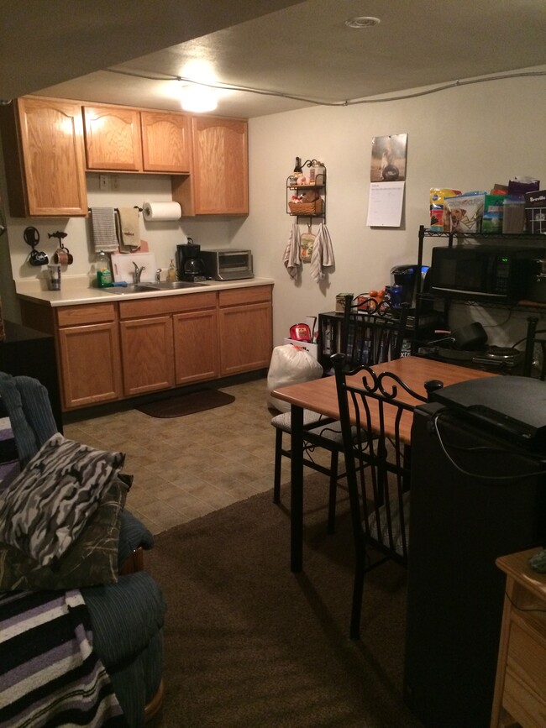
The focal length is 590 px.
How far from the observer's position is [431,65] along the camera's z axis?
10.7 ft

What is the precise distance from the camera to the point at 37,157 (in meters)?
4.01

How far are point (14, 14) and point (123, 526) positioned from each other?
5.35ft

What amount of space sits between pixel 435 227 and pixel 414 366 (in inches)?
46.2

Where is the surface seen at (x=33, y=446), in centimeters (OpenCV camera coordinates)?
(-82, 28, 202)

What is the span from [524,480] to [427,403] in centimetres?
43

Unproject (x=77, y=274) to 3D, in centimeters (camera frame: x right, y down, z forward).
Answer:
(-154, -70, 462)

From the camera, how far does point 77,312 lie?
406 centimetres

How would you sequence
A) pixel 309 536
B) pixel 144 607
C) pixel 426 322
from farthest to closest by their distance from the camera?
1. pixel 426 322
2. pixel 309 536
3. pixel 144 607

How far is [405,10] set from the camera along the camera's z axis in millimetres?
2383

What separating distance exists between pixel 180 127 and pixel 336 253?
1605 millimetres

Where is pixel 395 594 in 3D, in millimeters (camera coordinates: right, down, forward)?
(484, 915, 2328)

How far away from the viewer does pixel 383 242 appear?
4242 mm

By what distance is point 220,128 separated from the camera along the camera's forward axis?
4.93m

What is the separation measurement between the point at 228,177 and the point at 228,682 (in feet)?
13.5

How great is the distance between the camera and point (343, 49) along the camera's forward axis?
9.61 feet

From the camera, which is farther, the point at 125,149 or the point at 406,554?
the point at 125,149

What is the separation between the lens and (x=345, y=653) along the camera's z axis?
2.03 metres

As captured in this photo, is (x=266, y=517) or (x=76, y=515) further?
(x=266, y=517)

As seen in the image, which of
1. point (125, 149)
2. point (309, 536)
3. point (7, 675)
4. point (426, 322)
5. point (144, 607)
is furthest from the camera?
point (125, 149)

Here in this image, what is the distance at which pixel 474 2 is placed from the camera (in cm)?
229

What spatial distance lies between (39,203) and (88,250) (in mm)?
644

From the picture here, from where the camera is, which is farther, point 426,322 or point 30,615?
point 426,322
